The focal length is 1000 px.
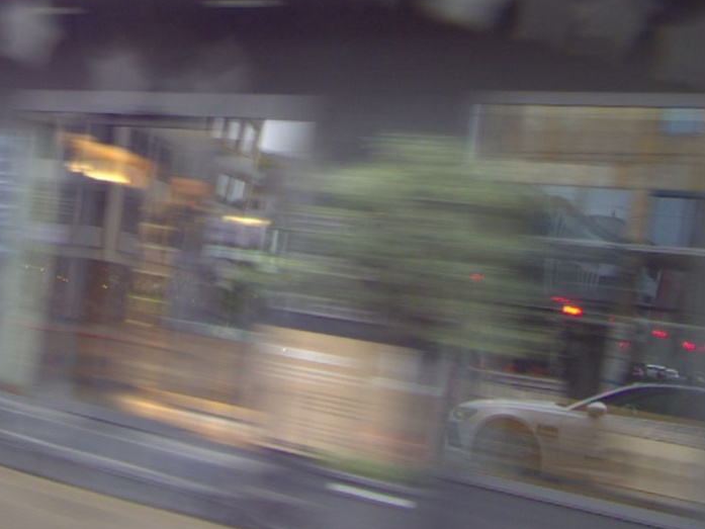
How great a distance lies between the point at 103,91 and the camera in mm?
7739

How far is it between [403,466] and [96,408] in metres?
3.48

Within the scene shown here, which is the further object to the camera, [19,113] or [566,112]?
[19,113]

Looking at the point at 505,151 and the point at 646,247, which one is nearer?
the point at 505,151

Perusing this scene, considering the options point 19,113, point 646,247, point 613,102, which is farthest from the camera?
point 646,247

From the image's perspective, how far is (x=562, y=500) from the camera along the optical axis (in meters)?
6.28

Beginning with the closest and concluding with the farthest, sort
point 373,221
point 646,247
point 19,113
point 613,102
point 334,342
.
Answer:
point 373,221, point 613,102, point 334,342, point 19,113, point 646,247

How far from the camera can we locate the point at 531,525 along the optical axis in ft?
20.8

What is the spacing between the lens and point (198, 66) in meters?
7.46

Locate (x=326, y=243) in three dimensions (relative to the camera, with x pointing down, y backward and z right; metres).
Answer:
(-0.13, -6.55, -0.19)

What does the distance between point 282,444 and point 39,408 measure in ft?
6.89

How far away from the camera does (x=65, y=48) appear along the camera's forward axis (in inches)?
311

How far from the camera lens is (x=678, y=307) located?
923cm

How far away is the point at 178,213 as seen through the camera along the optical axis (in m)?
12.5

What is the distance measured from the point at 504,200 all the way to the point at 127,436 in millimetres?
3150

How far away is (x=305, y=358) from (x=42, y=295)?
4.22 metres

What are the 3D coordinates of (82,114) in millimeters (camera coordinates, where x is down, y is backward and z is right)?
(-1164, -7761, -2145)

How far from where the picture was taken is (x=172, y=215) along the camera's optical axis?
1253cm

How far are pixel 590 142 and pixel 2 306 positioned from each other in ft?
18.0

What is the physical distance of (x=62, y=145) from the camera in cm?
1002

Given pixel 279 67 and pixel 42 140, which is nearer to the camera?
pixel 279 67

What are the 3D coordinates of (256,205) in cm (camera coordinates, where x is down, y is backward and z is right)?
(-90, -1599, -155)

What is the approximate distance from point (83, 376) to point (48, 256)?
5.61 feet
